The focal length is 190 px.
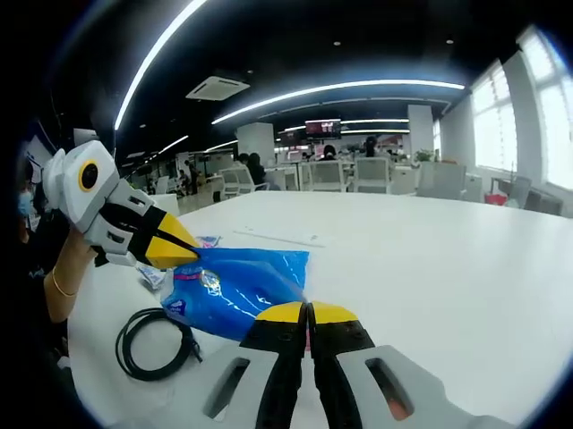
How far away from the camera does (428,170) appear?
1.622m

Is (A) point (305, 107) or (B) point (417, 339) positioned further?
(A) point (305, 107)

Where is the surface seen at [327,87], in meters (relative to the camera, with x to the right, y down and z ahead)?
(0.502, -2.870, 3.399)

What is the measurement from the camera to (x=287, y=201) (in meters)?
0.863

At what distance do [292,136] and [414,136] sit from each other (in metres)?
3.755

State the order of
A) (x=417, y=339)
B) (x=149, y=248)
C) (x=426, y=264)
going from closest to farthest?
(x=149, y=248), (x=417, y=339), (x=426, y=264)

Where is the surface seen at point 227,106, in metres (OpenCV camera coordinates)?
(-1.946, -2.850, 3.940)

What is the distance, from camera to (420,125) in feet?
14.431

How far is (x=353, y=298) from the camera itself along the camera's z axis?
24.9cm

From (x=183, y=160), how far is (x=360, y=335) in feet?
19.489

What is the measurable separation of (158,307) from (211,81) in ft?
11.745

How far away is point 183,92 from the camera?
2535 millimetres

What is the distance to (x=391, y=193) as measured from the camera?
234.6 cm

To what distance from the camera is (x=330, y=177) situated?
2.513 m

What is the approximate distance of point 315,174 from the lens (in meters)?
2.651

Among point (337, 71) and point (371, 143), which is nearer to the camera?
point (371, 143)

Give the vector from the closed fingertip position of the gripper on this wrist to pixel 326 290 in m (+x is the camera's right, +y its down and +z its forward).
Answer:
(0.022, 0.055, 0.145)

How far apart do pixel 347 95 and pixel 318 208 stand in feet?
16.047

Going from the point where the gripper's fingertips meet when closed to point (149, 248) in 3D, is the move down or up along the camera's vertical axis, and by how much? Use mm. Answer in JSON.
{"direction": "up", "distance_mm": 30}

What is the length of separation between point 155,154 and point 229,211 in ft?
18.617

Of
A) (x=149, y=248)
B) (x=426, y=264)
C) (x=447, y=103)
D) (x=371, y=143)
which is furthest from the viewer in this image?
(x=447, y=103)

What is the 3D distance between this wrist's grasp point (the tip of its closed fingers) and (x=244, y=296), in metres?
0.056

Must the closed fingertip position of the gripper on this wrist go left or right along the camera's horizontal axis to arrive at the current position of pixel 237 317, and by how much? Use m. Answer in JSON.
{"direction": "left", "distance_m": 0.059}

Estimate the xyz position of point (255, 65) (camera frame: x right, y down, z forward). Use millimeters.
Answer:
(-833, -2620, 2381)

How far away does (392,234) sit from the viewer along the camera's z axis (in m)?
0.444

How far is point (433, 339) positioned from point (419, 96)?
18.958ft

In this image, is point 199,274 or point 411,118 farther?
point 411,118
